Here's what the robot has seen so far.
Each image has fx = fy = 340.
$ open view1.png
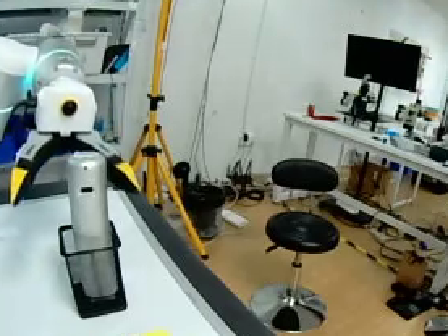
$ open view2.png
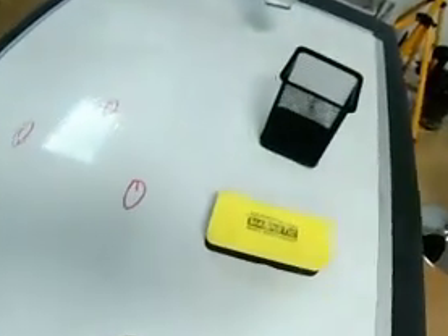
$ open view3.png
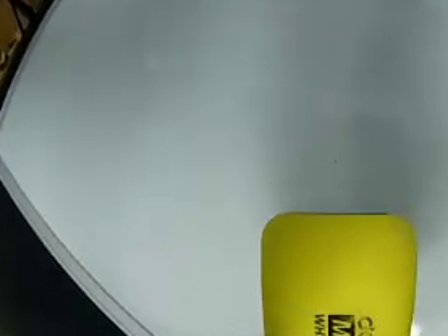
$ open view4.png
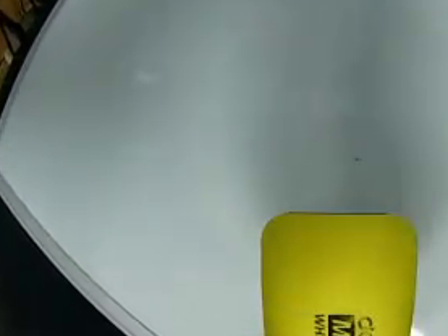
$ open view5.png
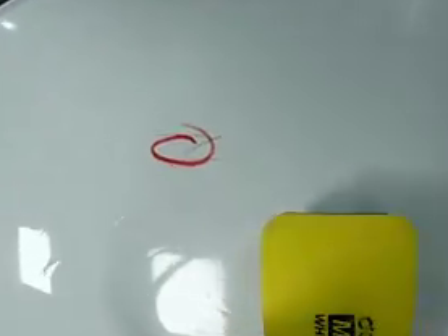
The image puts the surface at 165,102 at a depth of 0.2 m.
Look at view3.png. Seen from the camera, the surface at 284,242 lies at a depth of 0.1 m.
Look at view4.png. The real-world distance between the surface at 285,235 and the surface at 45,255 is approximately 0.2 m.
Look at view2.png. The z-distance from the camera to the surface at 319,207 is 0.3 m.
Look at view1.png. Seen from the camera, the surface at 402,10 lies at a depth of 3.7 m.
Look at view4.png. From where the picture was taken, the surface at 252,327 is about 0.2 m away.
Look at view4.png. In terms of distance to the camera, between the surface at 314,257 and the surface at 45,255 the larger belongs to the surface at 45,255.
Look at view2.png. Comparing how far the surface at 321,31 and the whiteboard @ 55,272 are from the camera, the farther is the surface at 321,31.
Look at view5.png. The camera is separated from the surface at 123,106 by 0.2 m.
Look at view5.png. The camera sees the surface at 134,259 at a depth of 0.2 m.
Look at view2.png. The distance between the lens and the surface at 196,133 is 0.4 m.
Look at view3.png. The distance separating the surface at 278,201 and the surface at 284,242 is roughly 0.1 m.
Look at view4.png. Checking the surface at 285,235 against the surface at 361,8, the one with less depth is the surface at 285,235.
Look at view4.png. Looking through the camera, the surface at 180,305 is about 0.2 m away.
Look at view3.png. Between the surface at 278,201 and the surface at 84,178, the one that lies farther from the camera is the surface at 84,178.
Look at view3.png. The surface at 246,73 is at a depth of 0.2 m.
